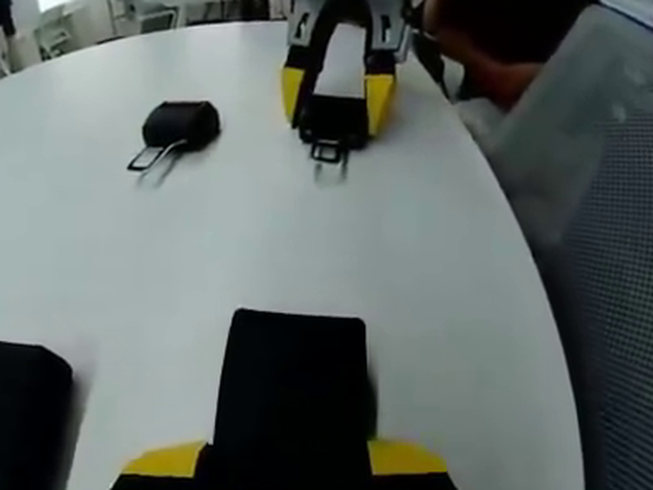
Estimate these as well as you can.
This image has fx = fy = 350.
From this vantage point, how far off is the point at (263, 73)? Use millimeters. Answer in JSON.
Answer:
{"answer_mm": 367}
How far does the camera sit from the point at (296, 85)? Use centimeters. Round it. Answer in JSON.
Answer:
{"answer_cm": 26}
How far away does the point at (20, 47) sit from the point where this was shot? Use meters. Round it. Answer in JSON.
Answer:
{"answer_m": 2.09}
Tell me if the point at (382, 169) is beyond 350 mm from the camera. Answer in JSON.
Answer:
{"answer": false}
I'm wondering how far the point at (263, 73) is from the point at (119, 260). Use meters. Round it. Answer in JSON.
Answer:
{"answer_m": 0.29}
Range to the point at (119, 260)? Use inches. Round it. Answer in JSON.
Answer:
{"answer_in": 7}
